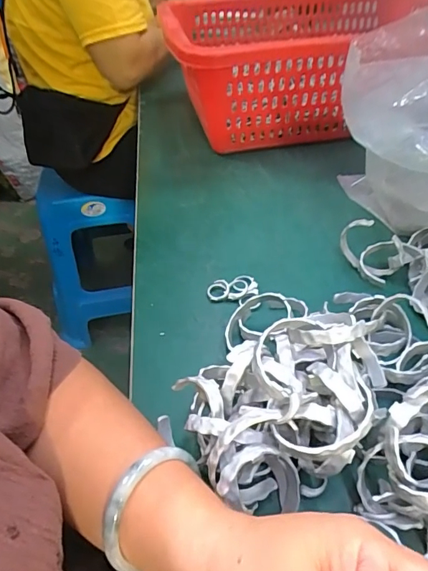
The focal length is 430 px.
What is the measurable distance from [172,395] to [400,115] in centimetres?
29.5

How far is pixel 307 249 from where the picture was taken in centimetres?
48.0

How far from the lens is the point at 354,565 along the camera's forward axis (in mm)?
180

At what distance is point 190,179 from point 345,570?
1.611 ft

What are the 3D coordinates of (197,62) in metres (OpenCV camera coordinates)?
(-0.019, -0.258, 0.499)

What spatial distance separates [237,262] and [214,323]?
0.293 ft

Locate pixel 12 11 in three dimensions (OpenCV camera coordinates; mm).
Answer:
(-332, -450, 715)

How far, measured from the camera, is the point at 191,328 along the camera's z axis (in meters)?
0.394

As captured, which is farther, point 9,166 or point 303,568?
point 9,166

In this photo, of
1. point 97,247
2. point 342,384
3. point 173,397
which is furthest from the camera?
point 97,247

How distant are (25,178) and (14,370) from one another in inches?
65.79

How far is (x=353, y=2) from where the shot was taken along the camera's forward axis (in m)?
0.873

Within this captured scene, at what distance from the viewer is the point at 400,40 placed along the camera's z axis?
452 mm

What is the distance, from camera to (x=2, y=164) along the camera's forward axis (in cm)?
168.1

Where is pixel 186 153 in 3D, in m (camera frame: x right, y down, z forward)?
(-0.040, -0.195, 0.636)

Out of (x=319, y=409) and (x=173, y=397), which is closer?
(x=319, y=409)

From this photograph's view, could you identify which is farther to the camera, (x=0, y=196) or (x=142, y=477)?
(x=0, y=196)

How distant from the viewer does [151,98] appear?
78.3cm

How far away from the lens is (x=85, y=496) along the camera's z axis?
242 mm

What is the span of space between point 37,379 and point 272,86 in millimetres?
509

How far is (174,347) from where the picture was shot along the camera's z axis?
37.9 centimetres

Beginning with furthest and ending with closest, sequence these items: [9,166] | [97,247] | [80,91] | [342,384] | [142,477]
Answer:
1. [9,166]
2. [97,247]
3. [80,91]
4. [342,384]
5. [142,477]

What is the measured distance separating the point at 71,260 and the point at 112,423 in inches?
36.12
